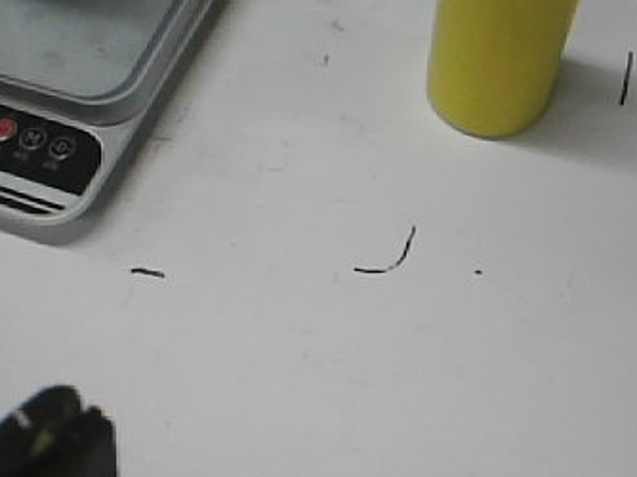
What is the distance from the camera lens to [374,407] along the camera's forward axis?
0.391 m

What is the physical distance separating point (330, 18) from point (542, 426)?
0.243 m

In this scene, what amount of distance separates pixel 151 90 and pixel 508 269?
18.6cm

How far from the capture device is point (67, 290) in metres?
0.420

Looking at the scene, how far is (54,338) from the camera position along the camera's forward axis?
1.339ft

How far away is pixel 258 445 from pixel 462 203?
0.147 meters

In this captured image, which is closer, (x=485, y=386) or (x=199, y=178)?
(x=485, y=386)

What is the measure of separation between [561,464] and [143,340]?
7.09 inches

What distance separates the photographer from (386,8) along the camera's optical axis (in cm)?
50.5

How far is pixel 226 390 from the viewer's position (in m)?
0.396

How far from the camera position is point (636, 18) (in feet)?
1.643

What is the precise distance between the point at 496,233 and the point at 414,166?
2.06 inches

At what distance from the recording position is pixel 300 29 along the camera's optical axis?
1.630 ft

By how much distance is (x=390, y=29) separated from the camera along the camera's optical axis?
1.629 ft

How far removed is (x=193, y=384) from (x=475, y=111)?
0.588 feet

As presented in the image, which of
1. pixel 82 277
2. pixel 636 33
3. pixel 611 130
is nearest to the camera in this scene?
pixel 82 277

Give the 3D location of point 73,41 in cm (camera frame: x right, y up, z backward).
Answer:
(-11.4, 9.2, -44.4)

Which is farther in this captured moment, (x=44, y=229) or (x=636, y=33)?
(x=636, y=33)

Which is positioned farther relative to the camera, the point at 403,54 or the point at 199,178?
the point at 403,54

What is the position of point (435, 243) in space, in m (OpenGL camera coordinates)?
(0.054, -0.002, -0.430)

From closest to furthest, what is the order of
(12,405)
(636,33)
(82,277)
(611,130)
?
1. (12,405)
2. (82,277)
3. (611,130)
4. (636,33)

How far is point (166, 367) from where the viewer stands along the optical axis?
0.401m

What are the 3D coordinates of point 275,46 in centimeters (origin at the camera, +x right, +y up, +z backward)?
(-2.2, 10.1, -49.1)
